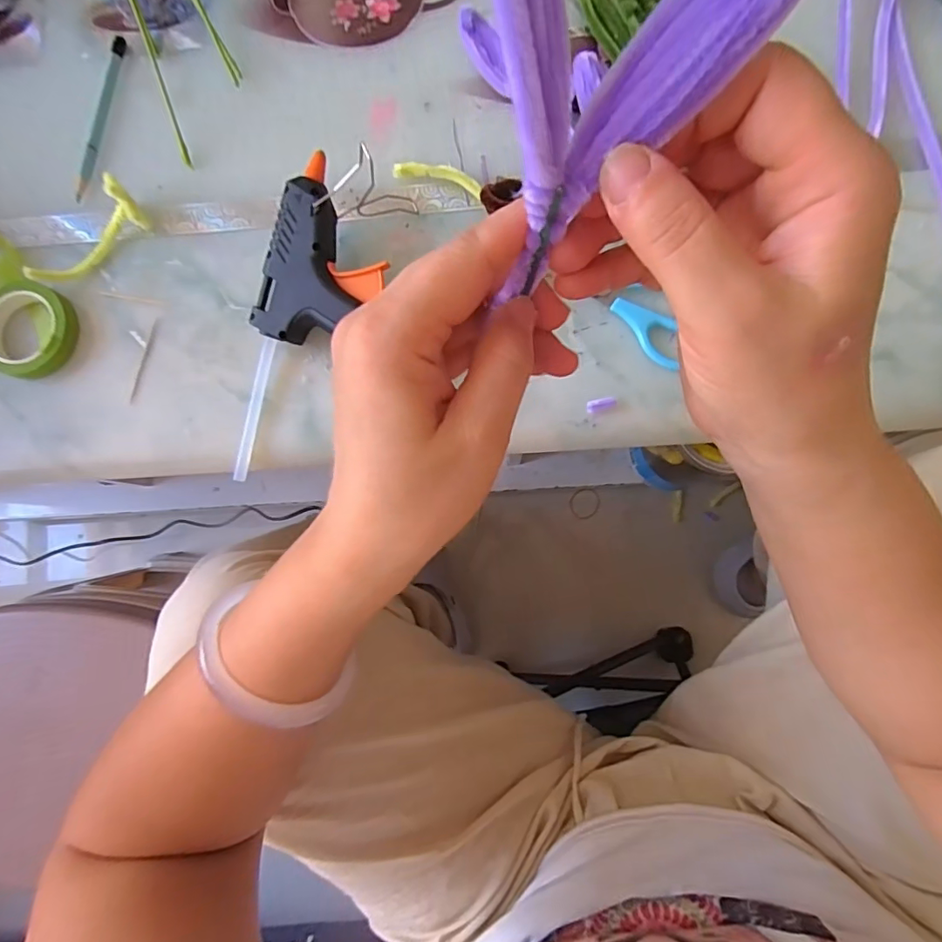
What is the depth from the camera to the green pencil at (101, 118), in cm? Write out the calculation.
Edge pixels: (122, 36), (79, 202)
Real size across the line of sight ≈ 12.0 cm
Size in pixels = √((122 − 79)² + (202 − 36)²) = 171 px
Focal length ≈ 520 px
Distance from the camera = focal length × real size ÷ size in pixels = 520 × 12.0 ÷ 171 = 36.5 cm
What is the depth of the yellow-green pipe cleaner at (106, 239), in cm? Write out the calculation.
Edge pixels: (117, 179), (29, 279)
Real size across the line of sight ≈ 8.8 cm
Size in pixels = √((117 − 29)² + (279 − 179)²) = 133 px
Distance from the camera = focal length × real size ÷ size in pixels = 520 × 8.8 ÷ 133 = 34.4 cm
